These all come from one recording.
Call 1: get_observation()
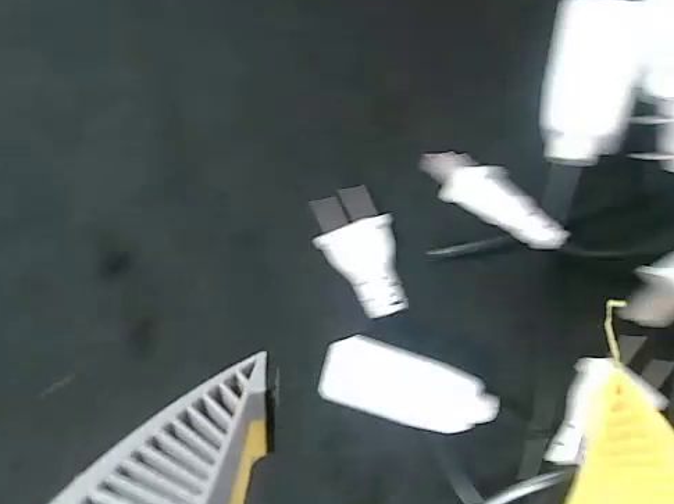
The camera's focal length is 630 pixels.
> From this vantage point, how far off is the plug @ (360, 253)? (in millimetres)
262 millimeters
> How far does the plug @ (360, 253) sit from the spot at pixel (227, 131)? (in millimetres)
85 millimeters
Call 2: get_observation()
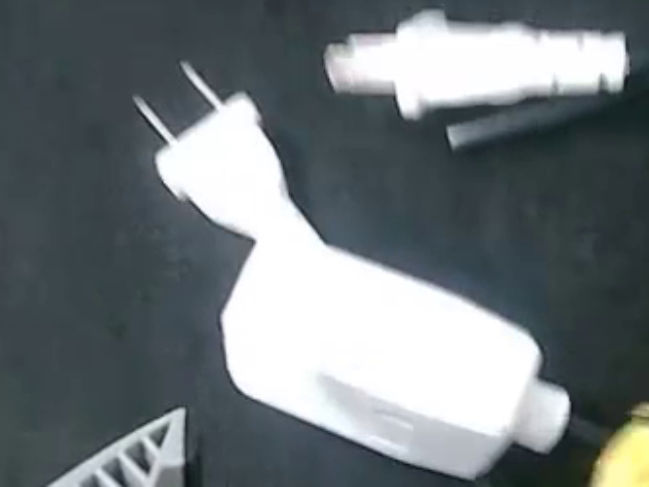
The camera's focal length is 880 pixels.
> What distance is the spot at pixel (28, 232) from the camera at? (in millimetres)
204 millimeters
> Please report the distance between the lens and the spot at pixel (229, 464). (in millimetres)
178 millimeters
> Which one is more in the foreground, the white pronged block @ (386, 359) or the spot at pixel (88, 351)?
the white pronged block @ (386, 359)
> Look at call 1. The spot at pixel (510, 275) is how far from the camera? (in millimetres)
250 millimeters
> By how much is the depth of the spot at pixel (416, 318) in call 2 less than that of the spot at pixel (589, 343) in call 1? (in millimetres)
90 millimeters
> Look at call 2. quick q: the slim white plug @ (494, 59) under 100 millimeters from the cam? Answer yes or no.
no
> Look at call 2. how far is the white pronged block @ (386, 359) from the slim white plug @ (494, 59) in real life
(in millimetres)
61 millimeters
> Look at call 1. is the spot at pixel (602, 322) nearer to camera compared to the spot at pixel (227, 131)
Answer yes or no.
yes
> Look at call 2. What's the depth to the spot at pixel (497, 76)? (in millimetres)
169 millimeters
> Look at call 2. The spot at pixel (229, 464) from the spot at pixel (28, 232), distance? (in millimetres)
75 millimeters
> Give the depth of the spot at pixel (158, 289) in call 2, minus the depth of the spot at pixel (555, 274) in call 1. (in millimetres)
-55 millimeters
